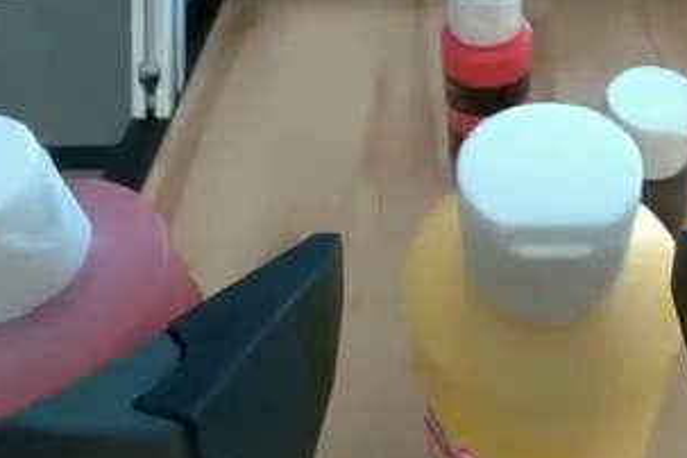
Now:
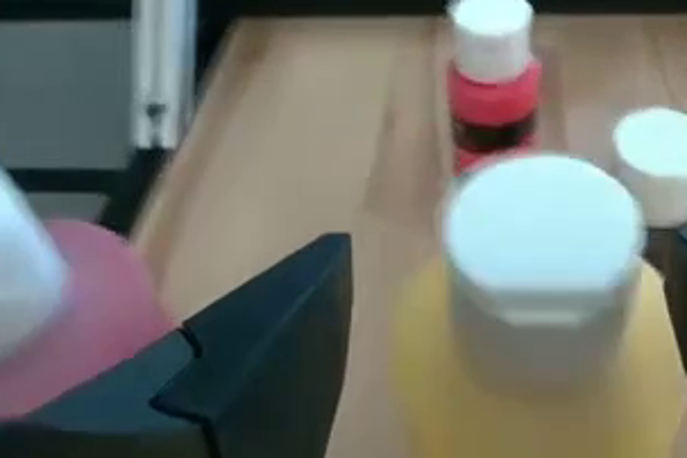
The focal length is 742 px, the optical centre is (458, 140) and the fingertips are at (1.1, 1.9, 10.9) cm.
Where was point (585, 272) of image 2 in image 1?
[593, 209]
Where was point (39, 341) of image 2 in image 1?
[73, 291]
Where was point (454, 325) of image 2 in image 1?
[466, 260]
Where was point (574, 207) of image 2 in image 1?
[580, 151]
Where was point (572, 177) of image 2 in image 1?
[578, 123]
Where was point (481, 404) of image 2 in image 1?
[493, 334]
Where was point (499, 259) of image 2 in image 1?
[511, 199]
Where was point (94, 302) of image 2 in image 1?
[120, 256]
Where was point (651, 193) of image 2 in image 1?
[644, 148]
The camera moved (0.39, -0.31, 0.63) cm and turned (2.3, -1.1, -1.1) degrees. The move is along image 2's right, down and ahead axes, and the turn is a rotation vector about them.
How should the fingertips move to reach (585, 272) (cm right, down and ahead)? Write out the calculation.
In image 1: (593, 209)
Lens distortion: small
Corrected for the turn = (593, 209) rotated by (-2.3, 1.1, 1.1) degrees = (607, 242)
Parallax in y = 242 - 272 = -30 px
Pixels from centre = 242 - 140 = 102 px
Depth = (focal length * move down - pixels from centre * move ahead) / parallax = (742 * (-0.31) - 102 * 0.63) / (-30) = (-230.02 - 64.26) / (-30) = -294.28 / (-30) = 9.8 cm
Right of the camera = (x - centre x) * depth / focal length = (585 - 458) * 9.8 / 742 = 1.7 cm
Down from the camera = (y - centre y) * depth / focal length = (272 - 140) * 9.8 / 742 = 1.7 cm
Offset = (right, down, depth) - fingertips = (1.7, 1.7, 9.8) - (1.1, 1.9, 10.9) = (0.6, -0.2, -1.1) cm
Is that point where the fingertips would close? yes
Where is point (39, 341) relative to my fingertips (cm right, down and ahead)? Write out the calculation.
In image 1: (73, 291)
Lens distortion: small
Corrected for the turn = (73, 291) rotated by (-2.3, 1.1, 1.1) degrees = (85, 313)
Parallax in x = 85 - 39 = 46 px
Pixels from centre = 85 - 458 = -373 px
Depth = (focal length * move right - pixels from centre * move ahead) / parallax = (742 * 0.39 - (-373) * 0.63) / 46 = (289.38 - (-234.99)) / 46 = 524.37 / 46 = 11.4 cm
Right of the camera = (x - centre x) * depth / focal length = (39 - 458) * 11.4 / 742 = -6.4 cm
Down from the camera = (y - centre y) * depth / focal length = (341 - 140) * 11.4 / 742 = 3.1 cm
Offset = (right, down, depth) - fingertips = (-6.4, 3.1, 11.4) - (1.1, 1.9, 10.9) = (-7.5, 1.2, 0.5) cm
Is that point where the fingertips would close? no
